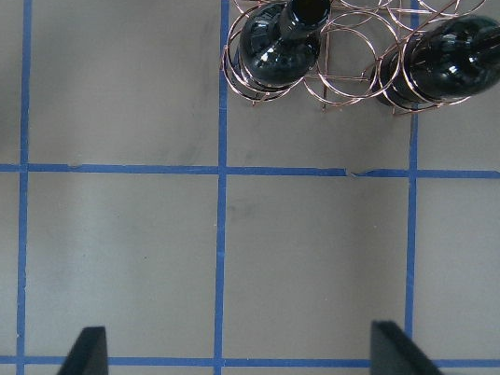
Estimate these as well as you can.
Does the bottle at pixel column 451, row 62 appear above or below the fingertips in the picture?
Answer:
In the picture, the bottle at pixel column 451, row 62 is above the fingertips.
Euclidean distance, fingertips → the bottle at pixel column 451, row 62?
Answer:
I estimate 13.0 in.
